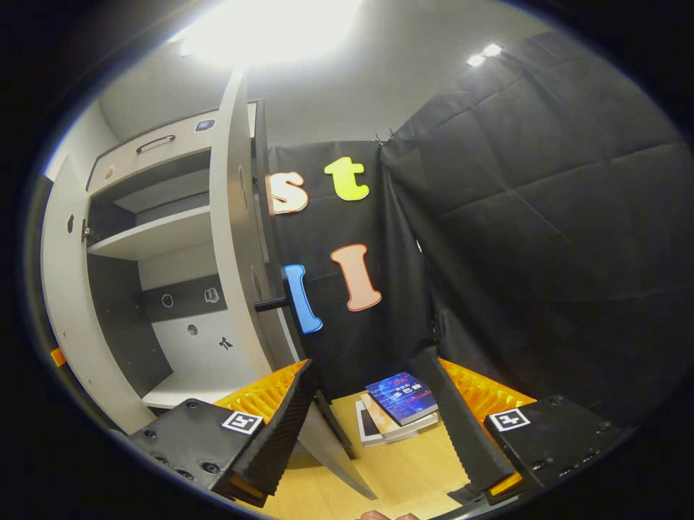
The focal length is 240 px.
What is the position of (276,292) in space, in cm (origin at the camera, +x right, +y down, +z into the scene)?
(-11.8, 5.9, 36.7)

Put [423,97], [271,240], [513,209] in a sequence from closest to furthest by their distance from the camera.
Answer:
[271,240]
[513,209]
[423,97]

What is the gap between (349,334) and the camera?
924 millimetres

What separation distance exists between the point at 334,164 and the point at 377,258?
56.5 cm

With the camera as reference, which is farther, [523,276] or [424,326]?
[424,326]

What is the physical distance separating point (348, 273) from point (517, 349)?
0.738 metres

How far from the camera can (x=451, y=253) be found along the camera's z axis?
81.5 centimetres

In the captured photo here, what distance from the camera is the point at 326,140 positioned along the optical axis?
1.061m

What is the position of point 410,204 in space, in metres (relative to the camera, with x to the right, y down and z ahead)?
(0.280, -0.284, 0.982)

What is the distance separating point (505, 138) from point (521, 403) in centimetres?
73.5

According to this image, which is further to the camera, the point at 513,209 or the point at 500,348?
the point at 500,348

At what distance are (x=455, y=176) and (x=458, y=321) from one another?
2.181 ft

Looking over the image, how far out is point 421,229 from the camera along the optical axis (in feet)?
3.090

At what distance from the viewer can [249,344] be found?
0.136 m

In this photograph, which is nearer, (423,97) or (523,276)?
(523,276)

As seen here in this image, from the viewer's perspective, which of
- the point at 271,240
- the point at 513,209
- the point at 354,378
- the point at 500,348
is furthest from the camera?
the point at 354,378

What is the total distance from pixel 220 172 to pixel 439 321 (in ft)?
3.288

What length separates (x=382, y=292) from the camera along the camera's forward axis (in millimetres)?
1000

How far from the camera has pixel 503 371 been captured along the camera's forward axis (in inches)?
24.52

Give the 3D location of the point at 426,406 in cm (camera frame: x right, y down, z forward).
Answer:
(21.0, 46.6, 49.5)

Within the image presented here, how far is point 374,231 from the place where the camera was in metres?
1.039

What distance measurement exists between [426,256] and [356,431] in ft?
2.727

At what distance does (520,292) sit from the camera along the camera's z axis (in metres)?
0.541
